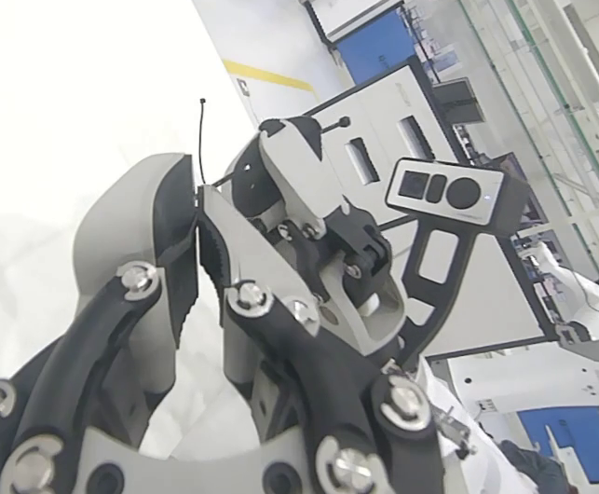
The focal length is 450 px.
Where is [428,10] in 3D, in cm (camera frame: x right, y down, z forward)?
(129.9, -240.9, 439.8)

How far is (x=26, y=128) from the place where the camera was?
0.733ft

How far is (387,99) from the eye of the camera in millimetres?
1051

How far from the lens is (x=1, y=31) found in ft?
0.733

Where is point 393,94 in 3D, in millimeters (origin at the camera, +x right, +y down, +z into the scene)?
(220, -367, 1045)

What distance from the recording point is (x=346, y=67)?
14.438 ft

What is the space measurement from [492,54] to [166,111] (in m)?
4.932

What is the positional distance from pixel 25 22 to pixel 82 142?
0.320ft

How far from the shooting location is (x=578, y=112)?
4516 millimetres

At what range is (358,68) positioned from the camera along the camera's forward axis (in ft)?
14.324

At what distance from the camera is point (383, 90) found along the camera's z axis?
104.8 cm

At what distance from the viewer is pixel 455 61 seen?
450.9 cm

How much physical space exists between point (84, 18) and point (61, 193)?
181 millimetres

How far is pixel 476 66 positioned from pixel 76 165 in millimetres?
4960

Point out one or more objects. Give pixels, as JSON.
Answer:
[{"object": "thin black zip tie strap", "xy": [202, 137]}]
